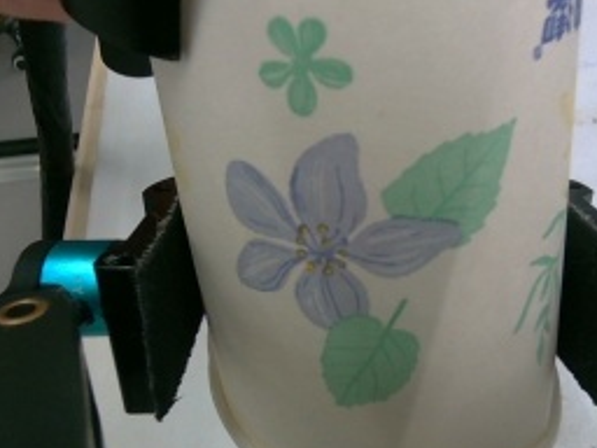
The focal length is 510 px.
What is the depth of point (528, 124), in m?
0.065
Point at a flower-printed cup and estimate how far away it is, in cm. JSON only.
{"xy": [364, 89], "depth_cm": 5.9}
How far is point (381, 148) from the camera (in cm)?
6.2
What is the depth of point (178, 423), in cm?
18.3
